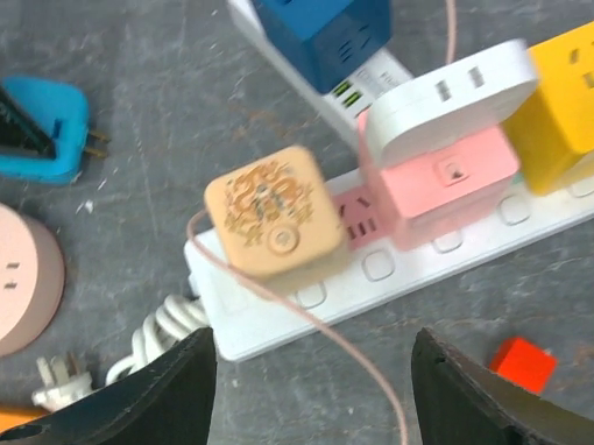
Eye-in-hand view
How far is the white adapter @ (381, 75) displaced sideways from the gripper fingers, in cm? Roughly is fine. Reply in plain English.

Compared with the fingertips, the white adapter @ (381, 75) sits off to the side by 4 centimetres right.

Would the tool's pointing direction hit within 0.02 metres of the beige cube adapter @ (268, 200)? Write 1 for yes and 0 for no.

0

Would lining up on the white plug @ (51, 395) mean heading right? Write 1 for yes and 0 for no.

0

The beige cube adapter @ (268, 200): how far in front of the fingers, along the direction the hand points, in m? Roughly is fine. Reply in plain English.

To be level with the beige cube adapter @ (268, 200), the gripper must still advance 0.10 metres.

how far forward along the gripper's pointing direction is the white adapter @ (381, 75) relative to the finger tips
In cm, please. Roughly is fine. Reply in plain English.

In the gripper's forward direction, the gap from the tips to the white adapter @ (381, 75) measures 21 centimetres.

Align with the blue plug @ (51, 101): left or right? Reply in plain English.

Relative to the end effector, the blue plug @ (51, 101) falls on the left.

